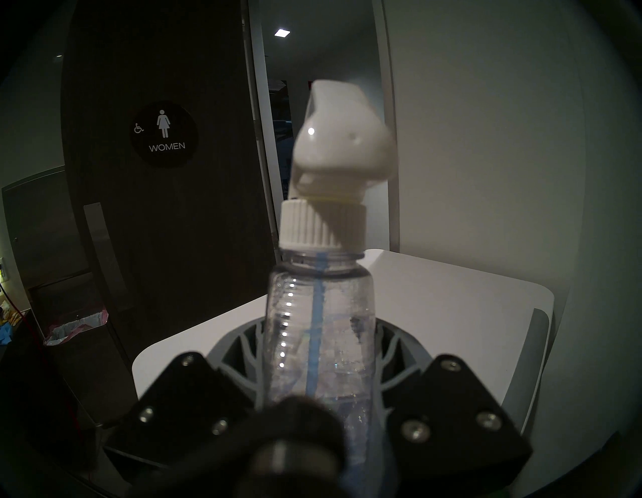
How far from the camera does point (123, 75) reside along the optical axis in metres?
0.820

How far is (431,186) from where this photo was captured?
1.964 ft

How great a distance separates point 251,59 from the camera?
1195 mm

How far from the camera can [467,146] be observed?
498 millimetres

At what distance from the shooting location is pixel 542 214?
0.410 metres

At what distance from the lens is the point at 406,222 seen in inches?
27.30

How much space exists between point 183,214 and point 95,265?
45.3 centimetres

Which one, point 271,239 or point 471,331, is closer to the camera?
point 471,331

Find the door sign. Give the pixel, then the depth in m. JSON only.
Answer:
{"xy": [164, 133], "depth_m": 0.994}

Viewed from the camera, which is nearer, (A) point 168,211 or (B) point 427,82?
(B) point 427,82

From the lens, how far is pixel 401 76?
570 millimetres

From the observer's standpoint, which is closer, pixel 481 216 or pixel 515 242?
pixel 515 242

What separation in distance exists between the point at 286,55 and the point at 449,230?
125.92 inches

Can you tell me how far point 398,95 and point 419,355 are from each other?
69.7cm

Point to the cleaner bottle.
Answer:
(322, 326)

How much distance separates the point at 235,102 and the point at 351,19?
6.032 ft

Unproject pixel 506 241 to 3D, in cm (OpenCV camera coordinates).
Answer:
(40.0, -1.8, 48.2)

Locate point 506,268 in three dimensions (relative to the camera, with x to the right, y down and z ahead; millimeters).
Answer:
(411, 40, 496)

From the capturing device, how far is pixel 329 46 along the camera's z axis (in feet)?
8.206
